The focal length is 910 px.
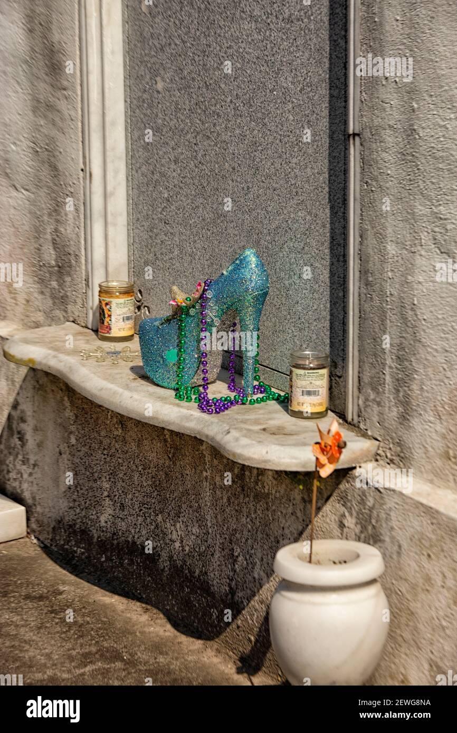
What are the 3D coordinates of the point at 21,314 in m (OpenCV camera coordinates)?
(-0.93, -0.23, 4.07)

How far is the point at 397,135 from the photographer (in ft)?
7.29

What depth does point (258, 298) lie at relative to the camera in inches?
107

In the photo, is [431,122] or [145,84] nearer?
[431,122]

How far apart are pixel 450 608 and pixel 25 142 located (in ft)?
8.79

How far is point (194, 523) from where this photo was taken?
3.06 meters

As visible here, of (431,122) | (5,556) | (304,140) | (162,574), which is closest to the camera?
(431,122)

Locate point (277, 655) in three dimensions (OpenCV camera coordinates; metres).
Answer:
(0.12, 0.72, 2.25)

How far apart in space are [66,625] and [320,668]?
52.8 inches

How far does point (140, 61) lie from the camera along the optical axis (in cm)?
346

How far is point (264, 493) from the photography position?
8.96 ft

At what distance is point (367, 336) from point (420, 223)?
0.35 m

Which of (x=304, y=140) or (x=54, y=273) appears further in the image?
(x=54, y=273)

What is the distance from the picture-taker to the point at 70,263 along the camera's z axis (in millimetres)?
3865

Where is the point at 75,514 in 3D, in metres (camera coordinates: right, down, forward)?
(-0.63, 0.61, 3.76)

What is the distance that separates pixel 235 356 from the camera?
3111mm

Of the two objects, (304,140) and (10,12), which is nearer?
(304,140)

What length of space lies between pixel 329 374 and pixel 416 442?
43 centimetres

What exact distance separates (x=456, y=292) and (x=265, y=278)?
0.71m

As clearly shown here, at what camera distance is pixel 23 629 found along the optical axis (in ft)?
10.4

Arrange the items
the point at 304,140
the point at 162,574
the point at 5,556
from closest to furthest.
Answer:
the point at 304,140 < the point at 162,574 < the point at 5,556

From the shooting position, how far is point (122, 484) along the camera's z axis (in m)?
3.44

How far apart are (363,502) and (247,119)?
1.26 metres
